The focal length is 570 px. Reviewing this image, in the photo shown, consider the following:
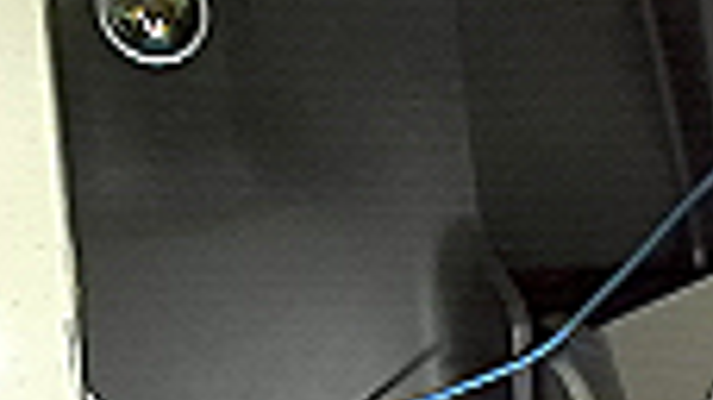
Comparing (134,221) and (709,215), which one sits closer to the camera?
(134,221)

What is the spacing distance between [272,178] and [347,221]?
48mm

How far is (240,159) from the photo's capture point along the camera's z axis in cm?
32.2

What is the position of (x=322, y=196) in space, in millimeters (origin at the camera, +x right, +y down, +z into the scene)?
(-19, -2, 326)

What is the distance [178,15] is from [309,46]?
7.0 cm

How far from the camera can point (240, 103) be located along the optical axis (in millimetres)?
324

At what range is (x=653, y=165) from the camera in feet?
1.357

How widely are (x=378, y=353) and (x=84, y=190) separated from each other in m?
0.177

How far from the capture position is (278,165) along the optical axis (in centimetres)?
32.5

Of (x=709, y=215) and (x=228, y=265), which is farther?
(x=709, y=215)

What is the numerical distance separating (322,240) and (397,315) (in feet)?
0.199

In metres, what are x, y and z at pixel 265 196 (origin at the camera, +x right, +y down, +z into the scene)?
(-0.050, -0.002, 0.322)

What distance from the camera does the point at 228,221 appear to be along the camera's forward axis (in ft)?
1.043

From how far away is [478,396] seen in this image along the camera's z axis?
314 mm

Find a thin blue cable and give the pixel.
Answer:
[634, 259]

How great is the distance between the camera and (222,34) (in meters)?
0.324

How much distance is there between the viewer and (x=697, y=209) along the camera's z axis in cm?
40.1
